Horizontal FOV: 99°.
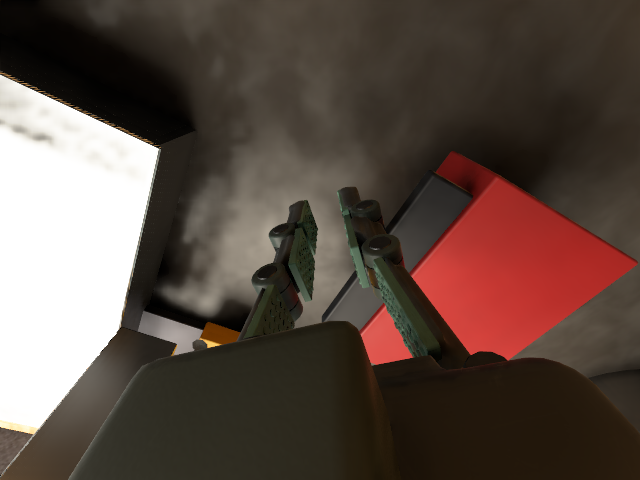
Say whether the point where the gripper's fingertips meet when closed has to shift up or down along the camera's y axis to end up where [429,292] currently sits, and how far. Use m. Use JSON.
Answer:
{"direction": "down", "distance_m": 0.045}

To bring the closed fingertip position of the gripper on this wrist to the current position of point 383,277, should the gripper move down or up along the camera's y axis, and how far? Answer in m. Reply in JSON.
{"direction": "down", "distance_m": 0.023}

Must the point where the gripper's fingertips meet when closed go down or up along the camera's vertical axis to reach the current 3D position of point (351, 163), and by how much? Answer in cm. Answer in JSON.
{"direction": "up", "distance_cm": 5.4}

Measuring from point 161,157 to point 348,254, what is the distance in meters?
0.18

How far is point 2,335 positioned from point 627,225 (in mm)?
582

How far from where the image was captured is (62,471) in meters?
0.16

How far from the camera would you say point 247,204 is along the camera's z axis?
0.25 metres

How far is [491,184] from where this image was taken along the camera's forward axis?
0.478 feet

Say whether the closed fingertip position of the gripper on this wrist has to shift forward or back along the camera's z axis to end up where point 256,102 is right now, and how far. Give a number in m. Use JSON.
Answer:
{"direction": "forward", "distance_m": 0.034}

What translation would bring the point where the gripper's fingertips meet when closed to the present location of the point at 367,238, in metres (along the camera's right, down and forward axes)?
(0.016, 0.009, -0.049)

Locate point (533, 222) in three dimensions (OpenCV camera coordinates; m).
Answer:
(0.121, -0.010, 0.156)

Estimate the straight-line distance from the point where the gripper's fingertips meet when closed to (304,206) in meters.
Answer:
0.02

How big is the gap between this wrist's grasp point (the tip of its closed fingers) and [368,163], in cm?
8.6

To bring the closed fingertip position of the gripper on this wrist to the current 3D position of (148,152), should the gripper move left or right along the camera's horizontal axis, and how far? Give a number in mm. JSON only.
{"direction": "left", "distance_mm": 108}

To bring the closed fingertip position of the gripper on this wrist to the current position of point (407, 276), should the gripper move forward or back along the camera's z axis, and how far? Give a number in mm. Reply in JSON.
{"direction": "back", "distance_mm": 69}

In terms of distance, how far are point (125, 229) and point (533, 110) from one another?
0.31 meters

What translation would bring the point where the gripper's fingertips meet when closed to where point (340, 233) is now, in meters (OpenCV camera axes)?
(0.015, 0.004, 0.091)

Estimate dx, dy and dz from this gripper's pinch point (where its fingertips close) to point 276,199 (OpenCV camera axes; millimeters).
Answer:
(-44, -26, 73)

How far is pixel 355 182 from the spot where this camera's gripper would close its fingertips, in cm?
8.1

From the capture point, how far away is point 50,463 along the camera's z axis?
16.1 centimetres
